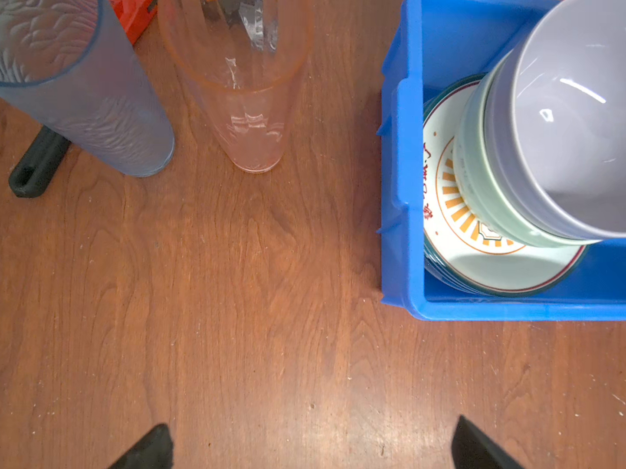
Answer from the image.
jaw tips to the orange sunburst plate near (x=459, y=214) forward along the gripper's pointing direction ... 21.0 centimetres
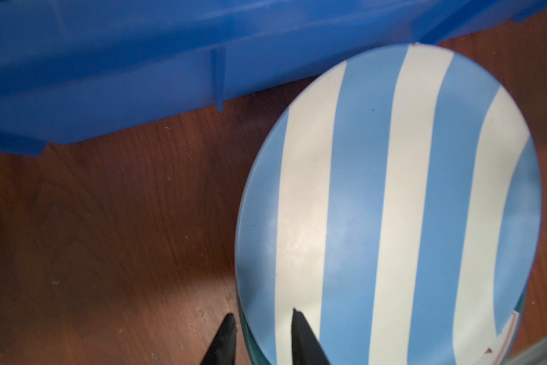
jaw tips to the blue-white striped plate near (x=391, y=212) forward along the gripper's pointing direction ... 5.5 centimetres
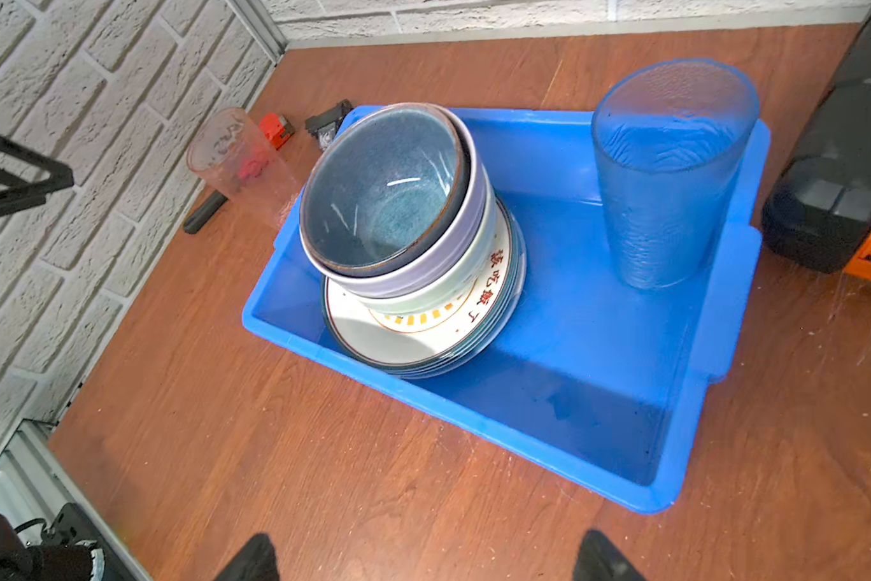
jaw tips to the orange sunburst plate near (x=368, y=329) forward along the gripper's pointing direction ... 30.1 centimetres
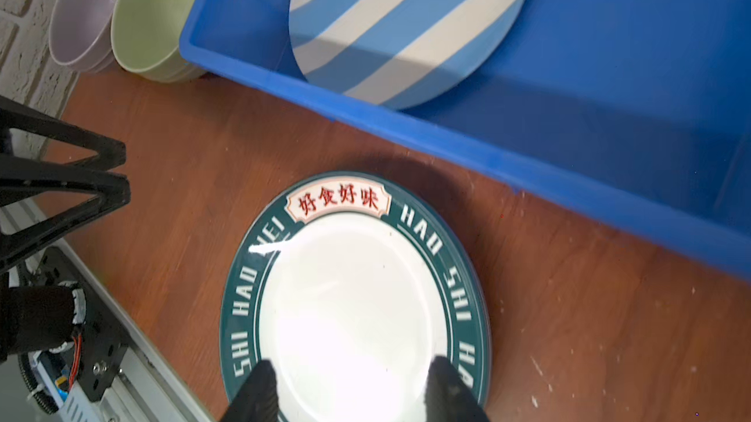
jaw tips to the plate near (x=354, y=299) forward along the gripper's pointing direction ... 15.3 centimetres
